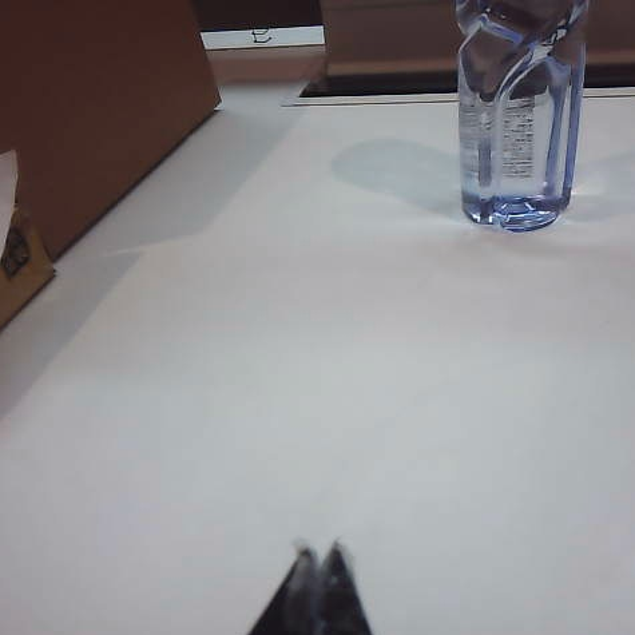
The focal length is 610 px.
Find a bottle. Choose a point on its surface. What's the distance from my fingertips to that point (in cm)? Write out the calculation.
Where the fingertips would meet: pixel (325, 555), depth ≈ 9.6 cm
Bottle: pixel (522, 59), depth ≈ 28.2 cm
Forward = object depth - fingertip depth = 28.2 - 9.6 = 18.6 cm
Right of the fingertips ≈ 7.4 cm
Down from the fingertips ≈ -15.7 cm
Straight-line distance = √(forward² + right² + down²) = √(18.6² + 7.4² + (-15.7)²) = 25.4 cm
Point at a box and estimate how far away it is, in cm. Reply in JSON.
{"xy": [90, 87], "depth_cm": 38.2}
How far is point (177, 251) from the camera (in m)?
0.364
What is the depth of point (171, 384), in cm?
27.7
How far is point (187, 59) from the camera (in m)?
0.480
